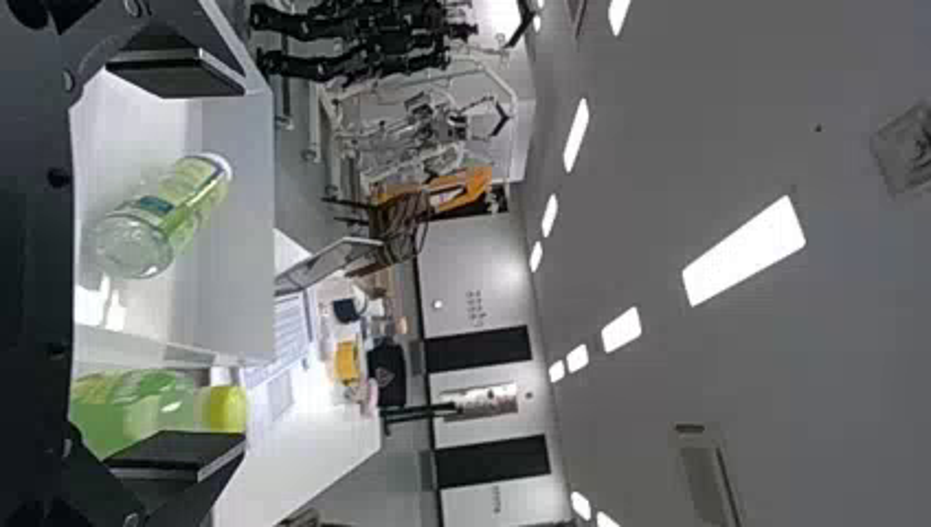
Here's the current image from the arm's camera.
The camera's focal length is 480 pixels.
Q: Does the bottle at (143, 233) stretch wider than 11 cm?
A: no
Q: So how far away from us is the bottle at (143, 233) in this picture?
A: The depth is 37.9 cm.
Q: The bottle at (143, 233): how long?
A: About 14.7 cm, I think.
